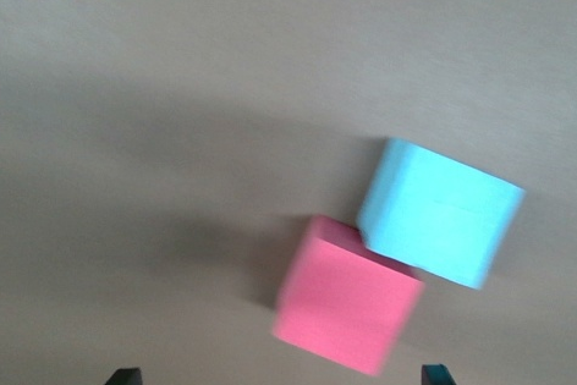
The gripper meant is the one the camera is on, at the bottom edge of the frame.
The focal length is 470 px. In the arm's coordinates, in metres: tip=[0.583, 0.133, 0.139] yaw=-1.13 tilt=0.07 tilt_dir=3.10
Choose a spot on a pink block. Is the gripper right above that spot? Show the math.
Pink block: pixel (349, 298)
Where the gripper would land: (297, 286)
Error right in the picture ≈ 0.027 m
Error up in the picture ≈ -0.007 m
Picture right, in the arm's axes = (cos(yaw), sin(yaw)) = (cos(-1.13), sin(-1.13)) = (0.427, -0.904)
Picture up, in the arm's axes = (-sin(yaw), cos(yaw)) = (0.904, 0.427)
Move = error right × picture right + error up × picture up = 0.027 × (0.427, -0.904) + (-0.007) × (0.904, 0.427) = (0.005, -0.027) m
New position = tip + move = (0.583, 0.133) + (0.005, -0.027) = (0.588, 0.106) m
Length of the move = √(0.005² + (-0.027)²) = 0.027 m
Lined up (within 0.02 m)? 0.027 ≥ 0.02, so no
